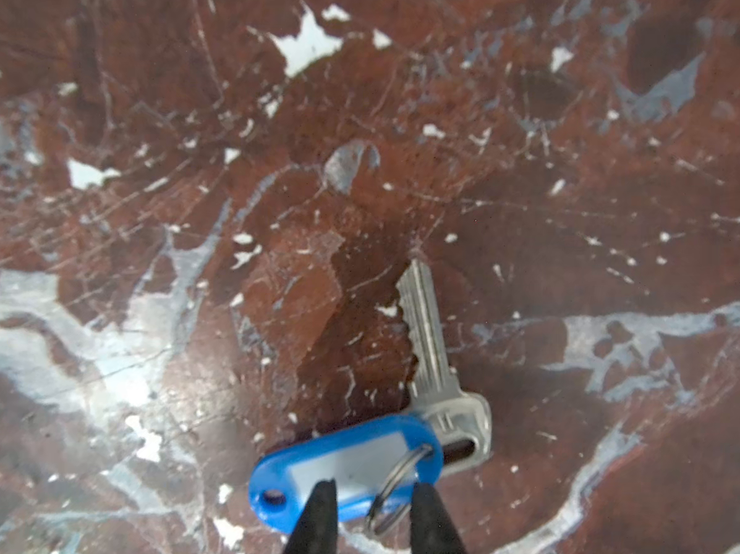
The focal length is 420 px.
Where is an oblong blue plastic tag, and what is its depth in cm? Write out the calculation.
Pixel: (353, 456)
Endpoints: (332, 433), (359, 517)
Span in the image = √((359 − 332)² + (517 − 433)²) = 88 px
True span ≈ 2.1 cm
Distance = focal length × true span ÷ span in the image = 420 × 2.1 ÷ 88 = 10.0 cm
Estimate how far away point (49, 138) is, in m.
0.082
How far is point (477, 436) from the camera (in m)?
0.105
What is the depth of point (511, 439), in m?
0.109
